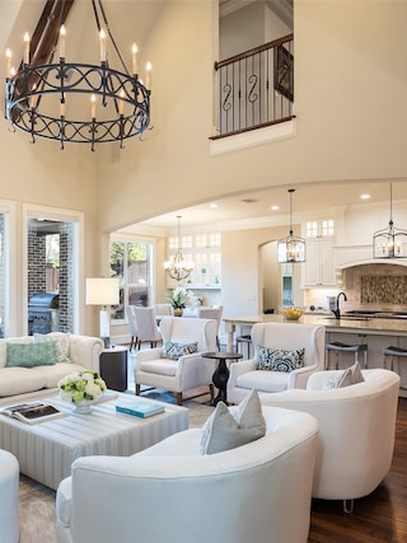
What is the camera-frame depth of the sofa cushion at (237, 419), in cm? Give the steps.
Edges: (199, 444), (265, 420)
Physical span across the line of sight ≈ 30.4 cm
Span in the image = √((265 − 199)² + (444 − 420)²) = 70 px
Focal length ≈ 460 px
Distance from the camera = focal length × physical span / span in the image = 460 × 30.4 / 70 = 199.8 cm
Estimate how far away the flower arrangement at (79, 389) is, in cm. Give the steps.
Edges: (57, 387), (106, 387)
Physical span across the line of sight ≈ 37.7 cm
Span in the image = 106 − 57 = 49 px
Distance from the camera = focal length × physical span / span in the image = 460 × 37.7 / 49 = 353.9 cm
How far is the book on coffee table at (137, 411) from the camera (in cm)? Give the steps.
Edges: (115, 408), (164, 410)
Physical span across the line of sight ≈ 38.4 cm
Span in the image = √((164 − 115)² + (410 − 408)²) = 49 px
Distance from the camera = focal length × physical span / span in the image = 460 × 38.4 / 49 = 360.5 cm
